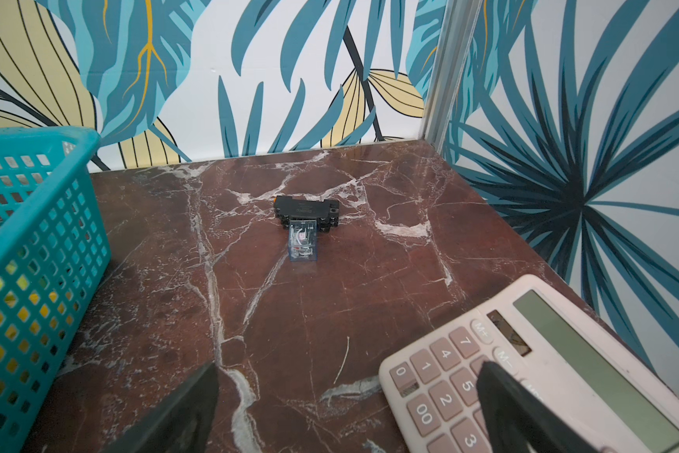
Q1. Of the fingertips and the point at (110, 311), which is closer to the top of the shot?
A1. The point at (110, 311).

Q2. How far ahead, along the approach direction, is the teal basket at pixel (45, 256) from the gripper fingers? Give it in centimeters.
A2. Roughly 7.8 cm.

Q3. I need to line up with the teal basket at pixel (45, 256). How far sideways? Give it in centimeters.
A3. Left: 19.5 cm.

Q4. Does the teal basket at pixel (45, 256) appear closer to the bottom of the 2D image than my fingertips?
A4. No.

